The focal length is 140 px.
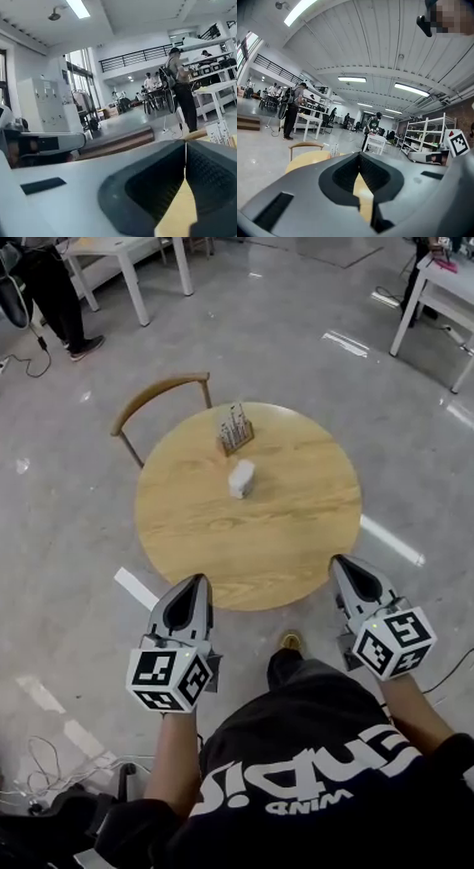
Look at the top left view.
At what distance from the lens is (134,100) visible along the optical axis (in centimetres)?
505.8

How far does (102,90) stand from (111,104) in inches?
22.46

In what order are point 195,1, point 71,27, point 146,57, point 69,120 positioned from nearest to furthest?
point 195,1, point 71,27, point 69,120, point 146,57

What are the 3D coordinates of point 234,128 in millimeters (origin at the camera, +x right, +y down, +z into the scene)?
(1822, 302, 1747)

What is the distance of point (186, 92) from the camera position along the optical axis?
2.113 metres

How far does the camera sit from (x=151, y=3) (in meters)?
2.245

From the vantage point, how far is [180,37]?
388.8 centimetres

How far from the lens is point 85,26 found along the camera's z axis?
292.5 cm

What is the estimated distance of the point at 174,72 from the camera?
2113 mm

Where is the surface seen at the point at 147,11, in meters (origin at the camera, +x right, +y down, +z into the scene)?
(0.455, -2.467, 2.574)

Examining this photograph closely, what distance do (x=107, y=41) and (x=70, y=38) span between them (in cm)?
97.6

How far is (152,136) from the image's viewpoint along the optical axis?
3.066m

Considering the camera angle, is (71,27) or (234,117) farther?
(71,27)

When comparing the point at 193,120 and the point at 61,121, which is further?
the point at 61,121

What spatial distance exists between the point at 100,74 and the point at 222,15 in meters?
4.616

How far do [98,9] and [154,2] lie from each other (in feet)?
4.003

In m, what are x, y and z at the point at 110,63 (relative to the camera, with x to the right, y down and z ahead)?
(-0.373, -1.855, 4.756)

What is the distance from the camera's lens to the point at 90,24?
2865 millimetres

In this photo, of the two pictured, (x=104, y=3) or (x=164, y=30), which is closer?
(x=104, y=3)

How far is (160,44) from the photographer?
4.197 m

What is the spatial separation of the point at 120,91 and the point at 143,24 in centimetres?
250.6

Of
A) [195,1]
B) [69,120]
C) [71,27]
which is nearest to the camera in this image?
[195,1]

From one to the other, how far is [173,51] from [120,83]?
3035 mm
